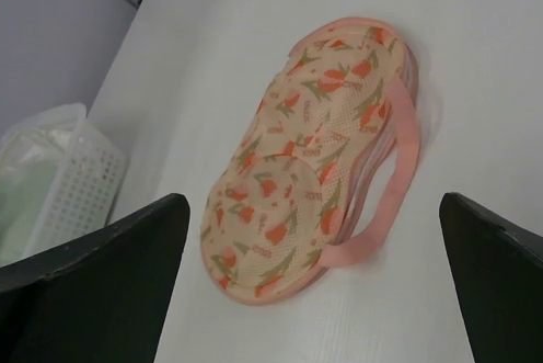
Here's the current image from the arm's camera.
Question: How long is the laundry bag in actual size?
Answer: Approximately 11.9in

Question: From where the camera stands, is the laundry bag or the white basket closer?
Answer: The laundry bag

